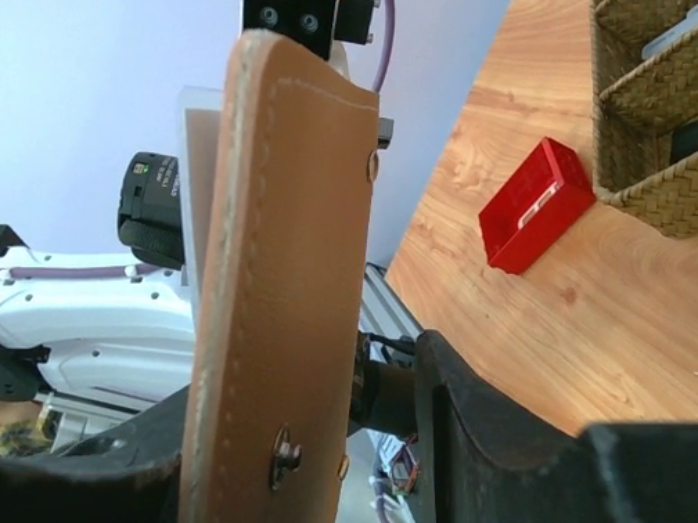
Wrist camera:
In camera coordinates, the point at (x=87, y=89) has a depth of 70.4 centimeters.
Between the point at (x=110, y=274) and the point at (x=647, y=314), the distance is 36.1 centimeters.
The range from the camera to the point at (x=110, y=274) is 42.5 centimeters.
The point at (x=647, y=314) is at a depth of 36.3 centimeters.
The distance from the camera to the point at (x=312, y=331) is 8.4 centimeters.
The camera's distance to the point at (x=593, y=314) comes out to 40.5 centimeters.
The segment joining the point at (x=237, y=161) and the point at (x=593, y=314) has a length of 38.8 centimeters.
